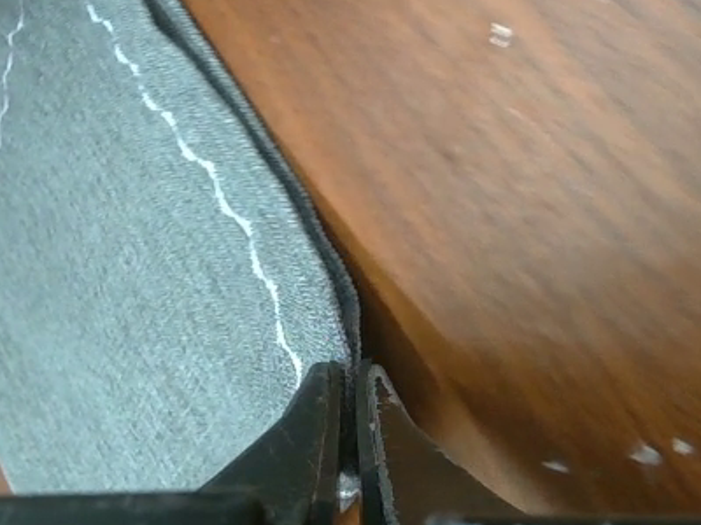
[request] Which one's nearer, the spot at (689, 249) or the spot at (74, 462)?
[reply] the spot at (689, 249)
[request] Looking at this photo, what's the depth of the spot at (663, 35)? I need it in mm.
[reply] 107 mm
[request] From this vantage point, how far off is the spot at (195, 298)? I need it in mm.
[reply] 214 mm
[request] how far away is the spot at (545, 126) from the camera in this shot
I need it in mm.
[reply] 124 mm
